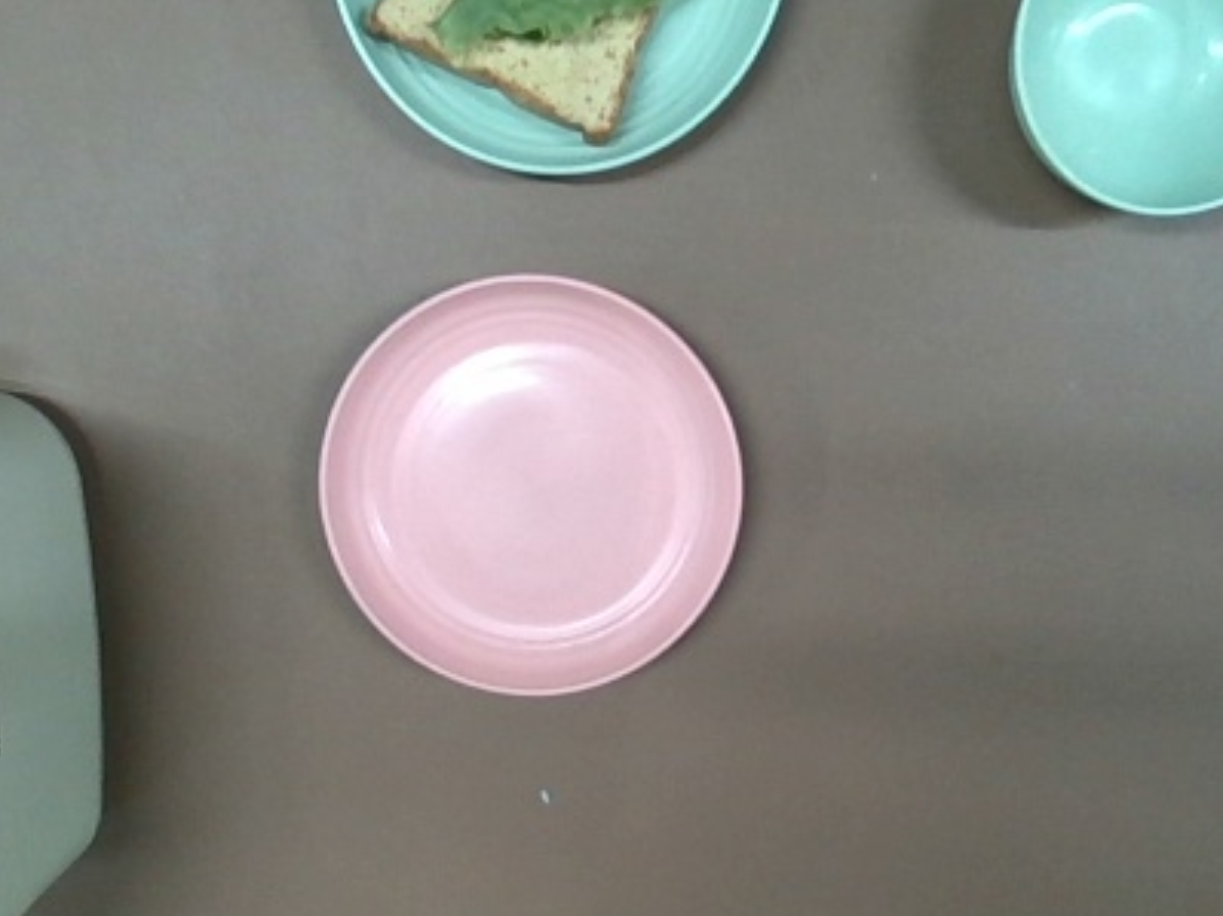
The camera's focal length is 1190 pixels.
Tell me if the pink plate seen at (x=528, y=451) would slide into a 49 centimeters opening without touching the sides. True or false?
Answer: true
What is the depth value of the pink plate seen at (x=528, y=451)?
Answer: 57.0 centimeters
